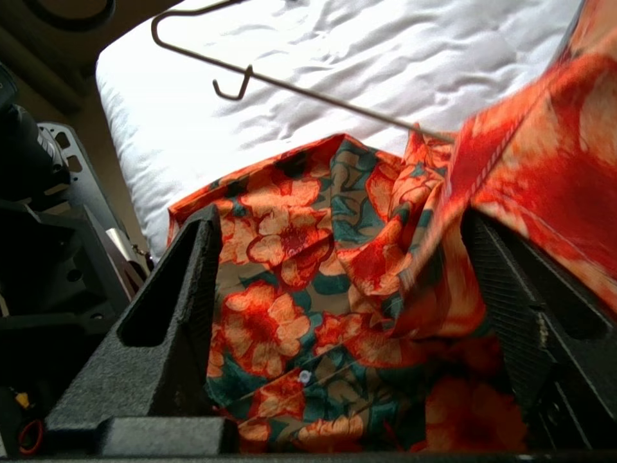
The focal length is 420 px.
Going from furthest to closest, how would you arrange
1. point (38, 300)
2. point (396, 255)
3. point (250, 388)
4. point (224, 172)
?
point (224, 172) > point (250, 388) > point (396, 255) > point (38, 300)

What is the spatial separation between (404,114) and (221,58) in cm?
28.5

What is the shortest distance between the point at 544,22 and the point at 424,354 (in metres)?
0.480

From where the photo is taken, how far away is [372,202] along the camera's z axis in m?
0.463

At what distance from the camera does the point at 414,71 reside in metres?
0.561

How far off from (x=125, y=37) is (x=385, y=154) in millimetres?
476

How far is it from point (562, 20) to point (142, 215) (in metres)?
0.638

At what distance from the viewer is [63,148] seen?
1.955 ft

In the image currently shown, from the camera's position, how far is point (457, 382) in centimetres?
41.2

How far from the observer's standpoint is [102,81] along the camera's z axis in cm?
66.7

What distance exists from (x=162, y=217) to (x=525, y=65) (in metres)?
0.525

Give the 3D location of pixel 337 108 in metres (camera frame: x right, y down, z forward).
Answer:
(0.039, -0.168, 0.561)

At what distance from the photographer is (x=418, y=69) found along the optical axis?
22.10 inches

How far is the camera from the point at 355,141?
499 mm

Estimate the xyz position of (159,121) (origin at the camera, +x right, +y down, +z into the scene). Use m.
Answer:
(-0.218, -0.161, 0.600)

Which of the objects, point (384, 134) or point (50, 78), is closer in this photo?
point (384, 134)

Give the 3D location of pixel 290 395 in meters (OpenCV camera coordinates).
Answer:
(-0.019, 0.171, 0.428)

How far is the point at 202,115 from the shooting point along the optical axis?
0.586 meters

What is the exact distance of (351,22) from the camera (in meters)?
0.606

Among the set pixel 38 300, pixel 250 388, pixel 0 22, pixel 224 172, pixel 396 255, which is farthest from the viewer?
pixel 0 22

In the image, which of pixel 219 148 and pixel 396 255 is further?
pixel 219 148

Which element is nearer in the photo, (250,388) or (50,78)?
(250,388)

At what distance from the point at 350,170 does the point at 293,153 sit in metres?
0.085
